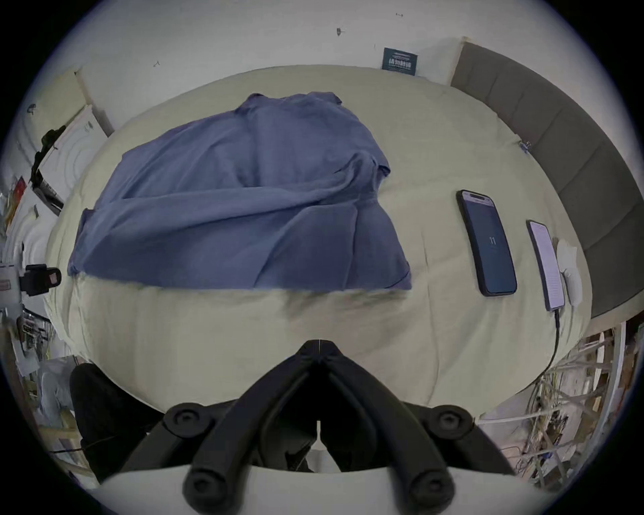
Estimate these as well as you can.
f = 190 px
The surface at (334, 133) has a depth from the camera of 235 mm.
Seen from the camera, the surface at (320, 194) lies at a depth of 195 mm.
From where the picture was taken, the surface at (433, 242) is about 189 mm away.
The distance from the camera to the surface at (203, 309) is 165 mm.
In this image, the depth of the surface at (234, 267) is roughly 178 mm.
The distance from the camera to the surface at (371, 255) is 179 mm.
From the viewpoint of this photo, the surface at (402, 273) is 172 mm away.
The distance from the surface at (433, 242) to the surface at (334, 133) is 198 mm.
